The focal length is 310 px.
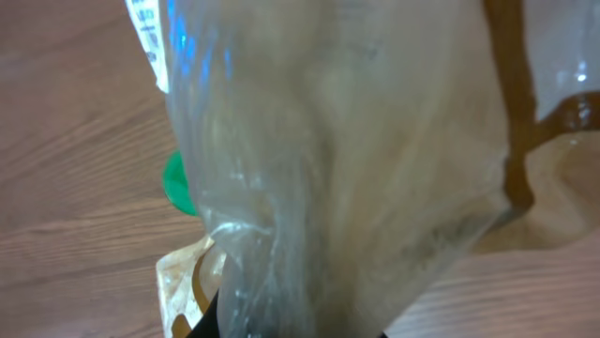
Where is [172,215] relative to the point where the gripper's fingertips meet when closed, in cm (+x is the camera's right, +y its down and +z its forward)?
(-15.3, 2.4, 27.9)

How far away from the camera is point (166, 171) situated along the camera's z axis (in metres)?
0.275

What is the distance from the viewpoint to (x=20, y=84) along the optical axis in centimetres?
38.3

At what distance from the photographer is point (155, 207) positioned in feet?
1.234

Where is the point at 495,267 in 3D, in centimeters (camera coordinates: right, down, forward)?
(21.2, 10.6, 32.3)

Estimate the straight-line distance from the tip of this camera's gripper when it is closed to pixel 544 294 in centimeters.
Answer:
35.7

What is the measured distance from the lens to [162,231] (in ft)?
1.243

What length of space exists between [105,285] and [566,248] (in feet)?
1.795

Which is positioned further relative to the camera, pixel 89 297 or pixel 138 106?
pixel 89 297

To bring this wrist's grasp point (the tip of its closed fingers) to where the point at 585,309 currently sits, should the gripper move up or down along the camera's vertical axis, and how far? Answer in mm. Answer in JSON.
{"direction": "down", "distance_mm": 111}

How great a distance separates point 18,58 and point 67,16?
88 millimetres

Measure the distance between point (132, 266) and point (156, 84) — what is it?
233 mm

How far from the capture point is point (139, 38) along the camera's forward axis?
0.349 metres

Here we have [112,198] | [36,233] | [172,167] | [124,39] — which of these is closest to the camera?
[172,167]

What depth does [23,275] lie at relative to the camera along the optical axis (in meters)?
0.422

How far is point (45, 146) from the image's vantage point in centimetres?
38.9

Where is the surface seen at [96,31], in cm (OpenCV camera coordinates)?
(-23.9, -16.1, 35.7)

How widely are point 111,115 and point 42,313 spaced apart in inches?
12.00

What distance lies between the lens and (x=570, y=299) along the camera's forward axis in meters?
0.314

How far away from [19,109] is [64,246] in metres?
0.187

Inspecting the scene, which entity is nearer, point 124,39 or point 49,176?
point 124,39

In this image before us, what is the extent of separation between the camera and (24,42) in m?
0.374

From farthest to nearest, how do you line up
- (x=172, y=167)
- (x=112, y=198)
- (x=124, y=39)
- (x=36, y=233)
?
(x=36, y=233) > (x=112, y=198) > (x=124, y=39) > (x=172, y=167)

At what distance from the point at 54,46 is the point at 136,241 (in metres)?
0.260

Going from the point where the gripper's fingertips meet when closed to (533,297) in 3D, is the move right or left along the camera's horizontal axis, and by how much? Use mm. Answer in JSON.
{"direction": "right", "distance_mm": 252}

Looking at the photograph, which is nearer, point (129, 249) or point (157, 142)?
point (157, 142)

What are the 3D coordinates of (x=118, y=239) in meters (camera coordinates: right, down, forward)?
(-0.231, 0.093, 0.391)
